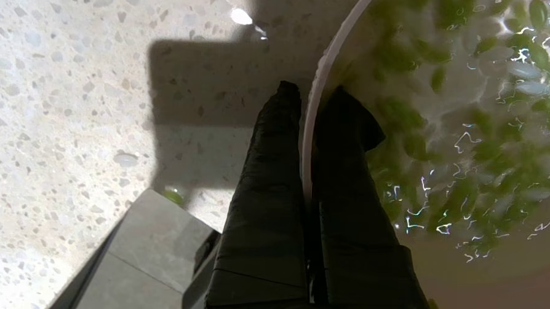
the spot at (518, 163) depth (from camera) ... 152 mm
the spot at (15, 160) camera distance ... 159 mm
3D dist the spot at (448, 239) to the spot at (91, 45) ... 154 mm
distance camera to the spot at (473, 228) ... 161 mm
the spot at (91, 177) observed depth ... 163 mm
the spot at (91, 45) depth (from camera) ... 138 mm
